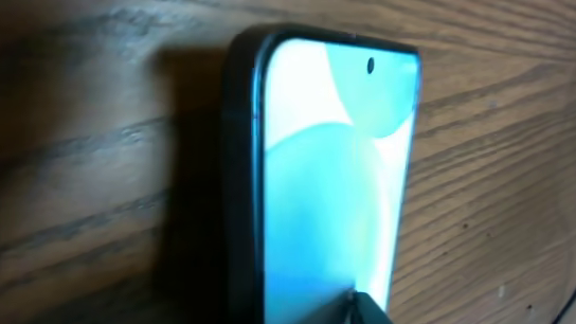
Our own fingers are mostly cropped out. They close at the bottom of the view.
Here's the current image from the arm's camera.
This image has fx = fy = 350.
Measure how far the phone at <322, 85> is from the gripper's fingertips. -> Roughly 2.4 in
